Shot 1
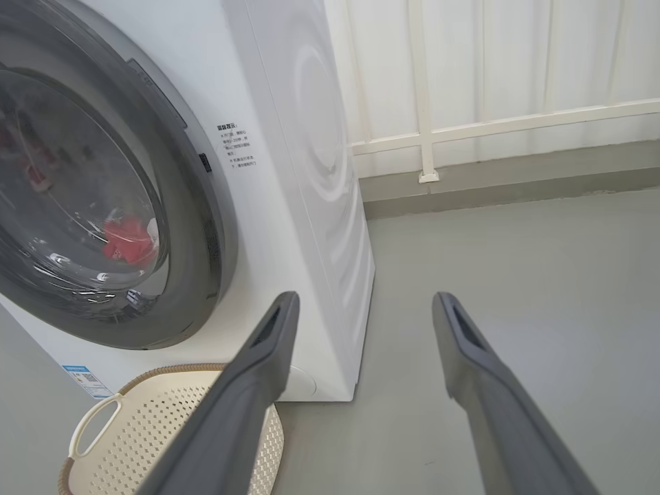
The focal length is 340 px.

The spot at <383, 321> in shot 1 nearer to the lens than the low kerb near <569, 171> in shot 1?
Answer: Yep.
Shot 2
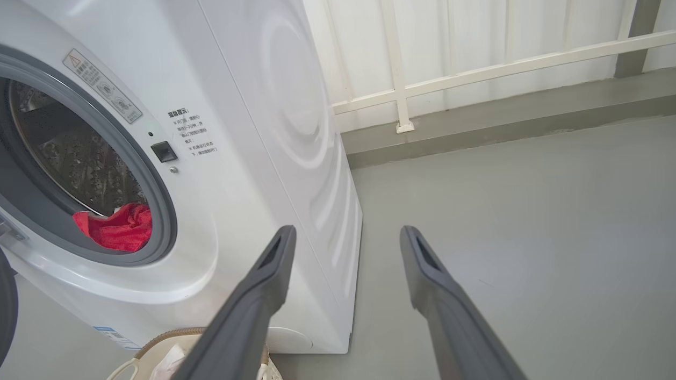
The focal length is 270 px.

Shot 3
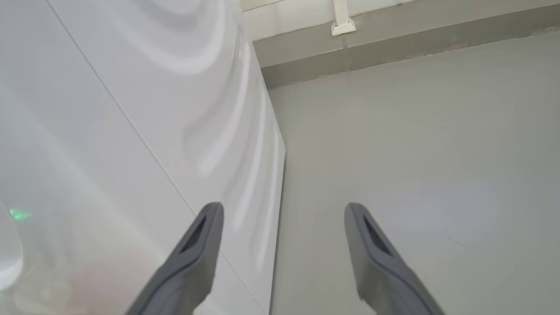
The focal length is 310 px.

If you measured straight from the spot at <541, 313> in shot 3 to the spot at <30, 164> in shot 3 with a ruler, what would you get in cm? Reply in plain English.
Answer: A straight line from the spot at <541, 313> in shot 3 to the spot at <30, 164> in shot 3 would be 55.5 cm long.
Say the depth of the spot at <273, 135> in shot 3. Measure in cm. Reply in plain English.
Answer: The camera is separated from the spot at <273, 135> in shot 3 by 65.4 cm.
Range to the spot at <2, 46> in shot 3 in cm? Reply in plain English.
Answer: Seen from the camera, the spot at <2, 46> in shot 3 lies at a depth of 14.0 cm.
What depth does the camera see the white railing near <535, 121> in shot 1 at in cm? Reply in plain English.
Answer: Judging by eye, the white railing near <535, 121> in shot 1 is 113.6 cm from the camera.
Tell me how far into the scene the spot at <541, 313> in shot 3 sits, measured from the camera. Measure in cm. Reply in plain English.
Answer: Seen from the camera, the spot at <541, 313> in shot 3 lies at a depth of 36.6 cm.
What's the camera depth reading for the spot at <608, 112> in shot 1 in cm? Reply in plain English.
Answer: Seen from the camera, the spot at <608, 112> in shot 1 lies at a depth of 105.7 cm.
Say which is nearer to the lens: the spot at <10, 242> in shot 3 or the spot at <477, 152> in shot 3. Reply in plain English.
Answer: For the spot at <10, 242> in shot 3 versus the spot at <477, 152> in shot 3, closer to the camera is the spot at <10, 242> in shot 3.
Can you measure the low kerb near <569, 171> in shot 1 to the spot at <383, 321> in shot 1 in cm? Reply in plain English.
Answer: The spot at <383, 321> in shot 1 lies at a distance from the low kerb near <569, 171> in shot 1 of about 85.5 cm.
